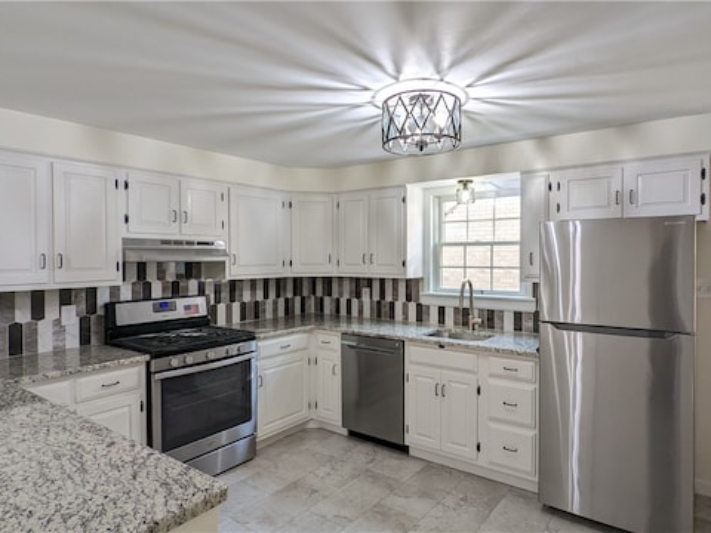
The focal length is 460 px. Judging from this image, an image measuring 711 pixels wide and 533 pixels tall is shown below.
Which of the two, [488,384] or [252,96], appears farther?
[488,384]

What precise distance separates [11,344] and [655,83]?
3.84 m

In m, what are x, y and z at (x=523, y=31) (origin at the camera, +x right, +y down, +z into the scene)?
(0.60, -0.84, 1.59)

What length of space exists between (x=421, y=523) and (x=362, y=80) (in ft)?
7.88

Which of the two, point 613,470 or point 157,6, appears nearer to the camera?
point 157,6

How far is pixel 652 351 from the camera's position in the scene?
7.64 feet

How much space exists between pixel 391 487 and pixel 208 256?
2121mm

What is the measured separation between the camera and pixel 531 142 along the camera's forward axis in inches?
122

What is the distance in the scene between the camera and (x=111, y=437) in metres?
1.44

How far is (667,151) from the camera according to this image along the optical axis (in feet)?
8.46

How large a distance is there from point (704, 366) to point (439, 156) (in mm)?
2321

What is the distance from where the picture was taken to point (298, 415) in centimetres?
394

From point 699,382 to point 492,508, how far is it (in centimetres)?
157

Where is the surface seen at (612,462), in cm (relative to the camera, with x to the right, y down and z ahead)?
(142, 108, 244)

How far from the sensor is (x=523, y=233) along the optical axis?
126 inches

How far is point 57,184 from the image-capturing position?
284 cm

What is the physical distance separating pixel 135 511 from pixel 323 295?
3709 millimetres

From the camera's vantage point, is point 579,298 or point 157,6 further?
point 579,298

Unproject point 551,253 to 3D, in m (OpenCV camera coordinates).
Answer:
(1.16, -0.07, 2.62)

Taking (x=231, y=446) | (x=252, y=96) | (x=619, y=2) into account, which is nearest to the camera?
(x=619, y=2)

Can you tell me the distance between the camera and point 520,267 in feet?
10.6

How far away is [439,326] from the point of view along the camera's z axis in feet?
12.7

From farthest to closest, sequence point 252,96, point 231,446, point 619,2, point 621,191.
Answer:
point 231,446 → point 621,191 → point 252,96 → point 619,2
